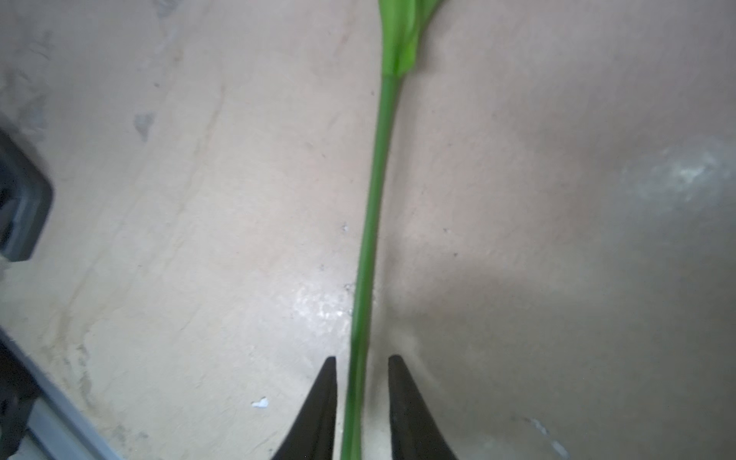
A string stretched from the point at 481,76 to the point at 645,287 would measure 9.7cm.
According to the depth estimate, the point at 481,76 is 11.1cm from the camera.
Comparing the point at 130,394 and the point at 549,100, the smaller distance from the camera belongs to the point at 549,100.
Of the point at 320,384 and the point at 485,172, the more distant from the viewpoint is the point at 485,172.
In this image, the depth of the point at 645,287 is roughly 9.4cm.
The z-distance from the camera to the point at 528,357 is 10.2cm.
